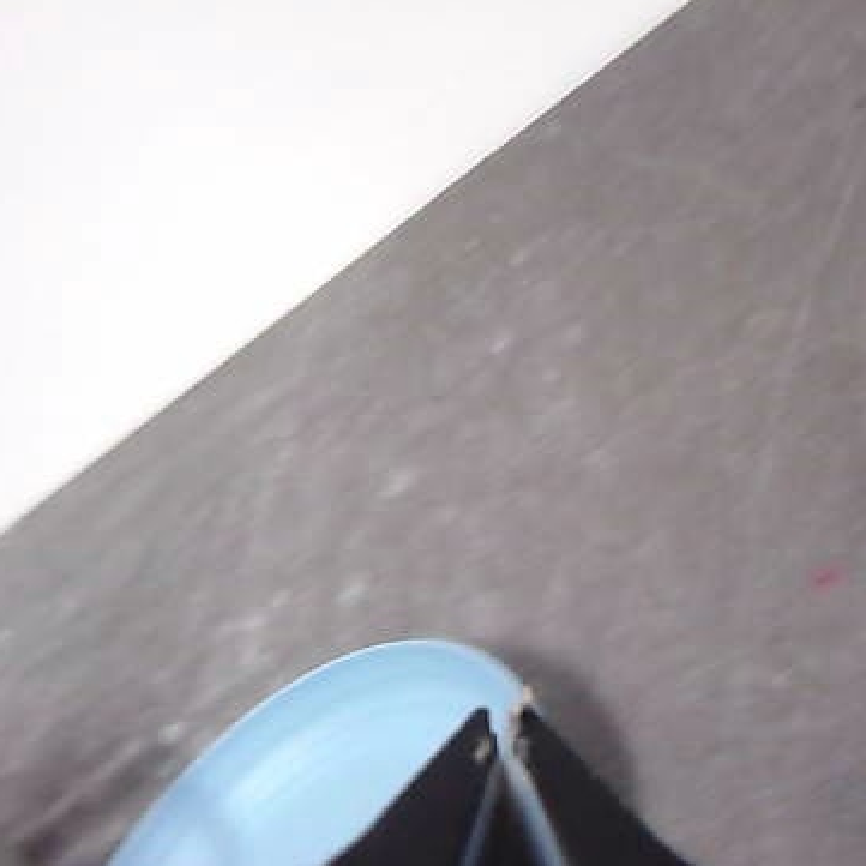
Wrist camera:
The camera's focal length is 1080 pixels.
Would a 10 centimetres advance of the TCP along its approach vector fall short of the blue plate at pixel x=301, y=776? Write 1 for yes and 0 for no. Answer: 1
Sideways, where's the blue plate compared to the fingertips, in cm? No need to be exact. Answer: 7 centimetres to the left
